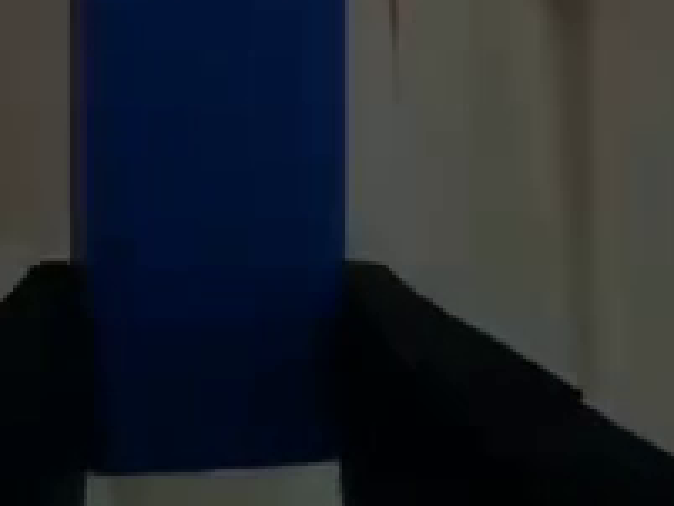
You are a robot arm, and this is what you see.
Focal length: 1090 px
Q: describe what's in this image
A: A dark, blurry close-up of a plain blue rectangular object between two black gripper fingers, with a pale, streaky surface behind it.
Q: Quick one: the blue block at (209, 48) or pixel (504, 286), which is farther out from the camera?
A: pixel (504, 286)
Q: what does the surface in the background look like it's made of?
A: It looks like it could be pale wood with darker streaks, but the image is too dim to be sure.
